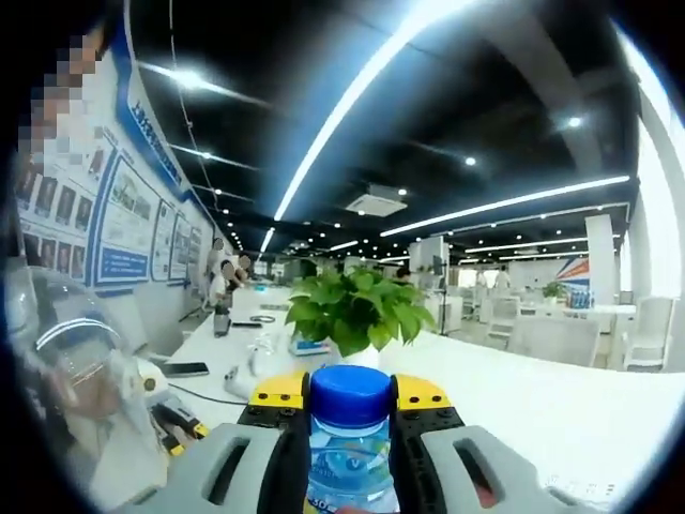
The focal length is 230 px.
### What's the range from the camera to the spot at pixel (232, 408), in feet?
Roughly 1.1 feet

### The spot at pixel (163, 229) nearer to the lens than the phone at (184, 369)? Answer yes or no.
No

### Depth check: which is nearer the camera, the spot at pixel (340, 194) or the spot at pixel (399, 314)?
The spot at pixel (399, 314)

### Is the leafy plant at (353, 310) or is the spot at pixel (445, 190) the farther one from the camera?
The spot at pixel (445, 190)

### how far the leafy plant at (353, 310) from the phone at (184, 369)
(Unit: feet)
Roughly 1.6 feet

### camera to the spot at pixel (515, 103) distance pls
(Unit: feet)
Roughly 4.8 feet

